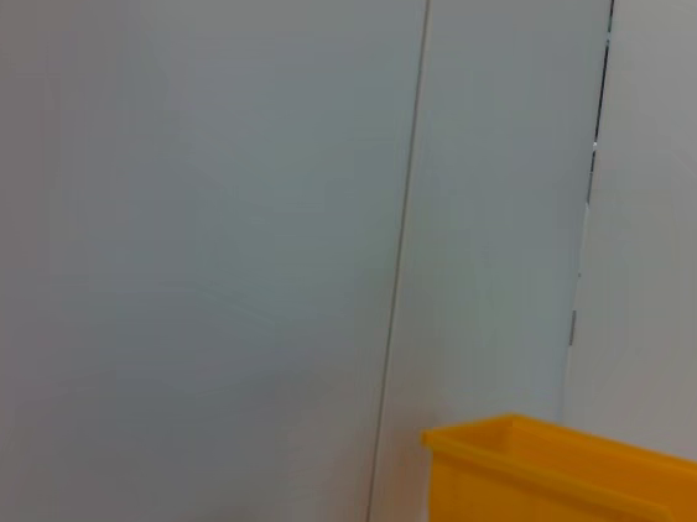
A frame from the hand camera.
- does the surface at (188, 480) exceed 100 centimetres in distance from the camera
Reply YES or NO.
- NO.
- Is the surface at (588, 118) further back in the scene than the surface at (484, 504)? Reply YES or NO.
- YES.
- Which is farther from the spot the photo was taken from, the surface at (176, 181) or the surface at (45, 191)? Answer in a sentence.
- The more distant is the surface at (176, 181).
- How far would I have to move to get from the surface at (588, 118) to the surface at (484, 504) in a straight line? Report lengths in centimetres. Tell me briefly.
- Somewhere around 54 centimetres.
- How long would a straight line from the surface at (176, 181) to the surface at (188, 480) be? Report lengths in centimetres. Tell me briefly.
- Approximately 18 centimetres.
- Tell me whether the surface at (571, 11) is closer to the camera than the surface at (187, 330). Reply YES or NO.
- NO.
- How distant is the surface at (571, 11) from the surface at (45, 191)? Report lengths in centimetres. Tell me briefly.
- Just about 65 centimetres.
